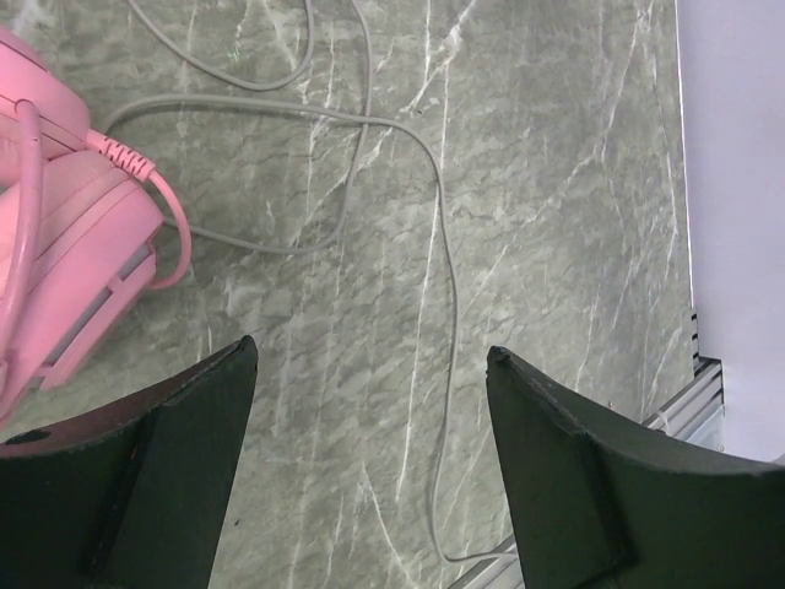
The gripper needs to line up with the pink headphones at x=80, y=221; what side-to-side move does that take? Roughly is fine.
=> Left: 9 cm
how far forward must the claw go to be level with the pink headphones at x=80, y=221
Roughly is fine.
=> ~3 cm
